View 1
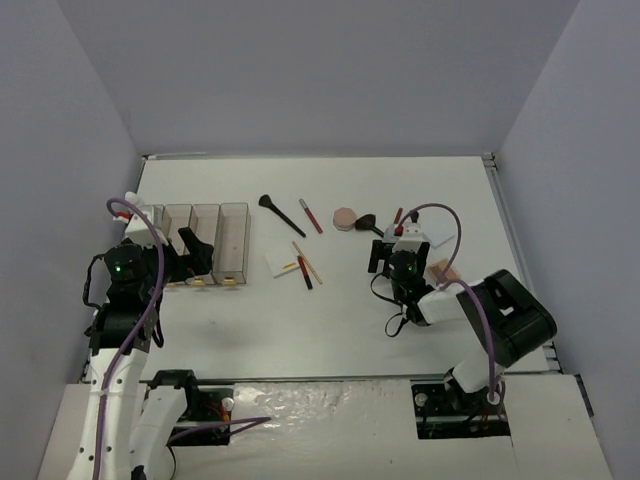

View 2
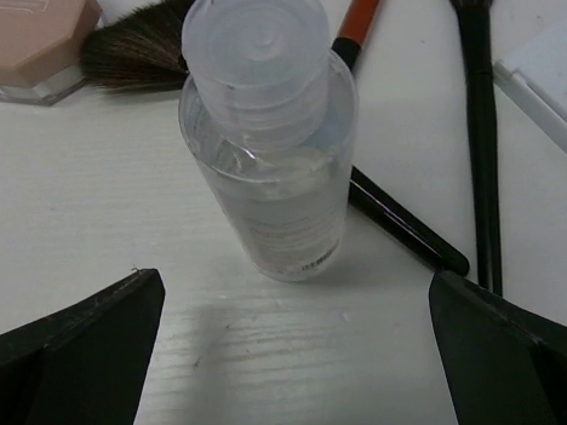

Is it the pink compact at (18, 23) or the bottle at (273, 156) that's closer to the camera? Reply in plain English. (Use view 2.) Should be the bottle.
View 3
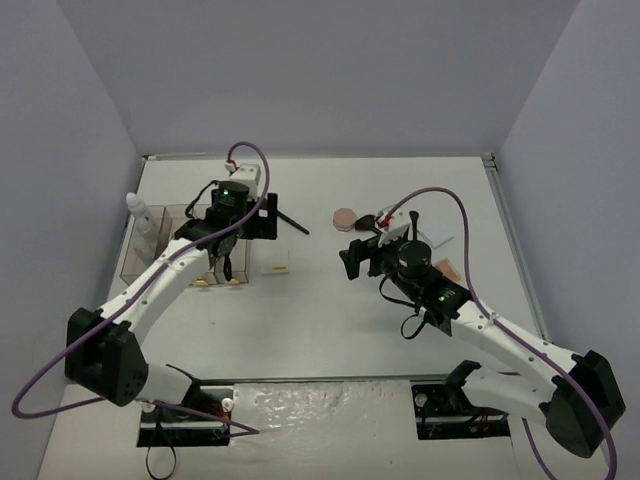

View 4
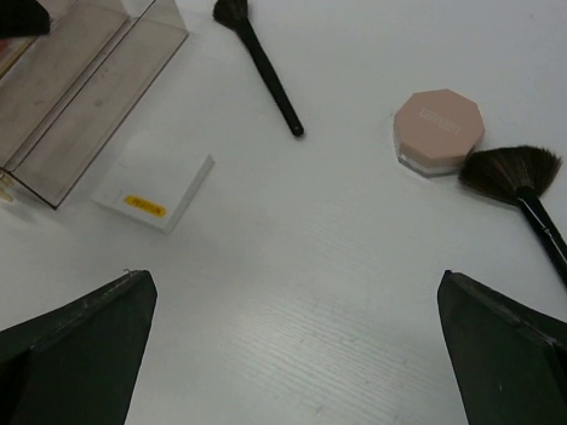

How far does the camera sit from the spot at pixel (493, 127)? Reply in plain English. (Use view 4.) The camera is 380 mm from the spot at pixel (493, 127).
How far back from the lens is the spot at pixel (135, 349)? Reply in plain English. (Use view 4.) Around 136 mm.
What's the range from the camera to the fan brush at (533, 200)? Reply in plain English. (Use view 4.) That's 336 mm.
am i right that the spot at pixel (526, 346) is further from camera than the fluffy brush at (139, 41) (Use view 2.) No
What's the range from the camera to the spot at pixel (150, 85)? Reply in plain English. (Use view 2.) Close to 213 mm.
